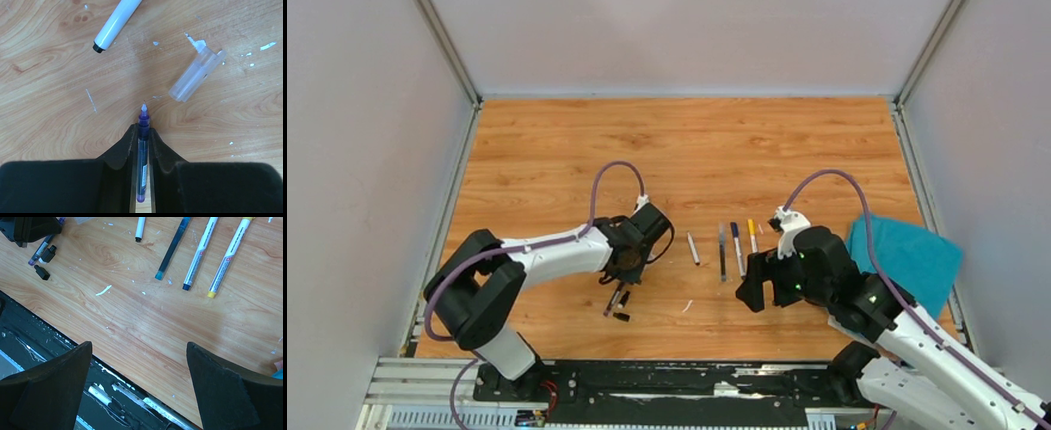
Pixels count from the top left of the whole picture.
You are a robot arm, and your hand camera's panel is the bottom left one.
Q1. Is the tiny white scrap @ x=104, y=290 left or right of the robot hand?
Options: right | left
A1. left

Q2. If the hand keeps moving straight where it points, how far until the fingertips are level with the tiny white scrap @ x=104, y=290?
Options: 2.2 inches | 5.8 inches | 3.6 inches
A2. 5.8 inches

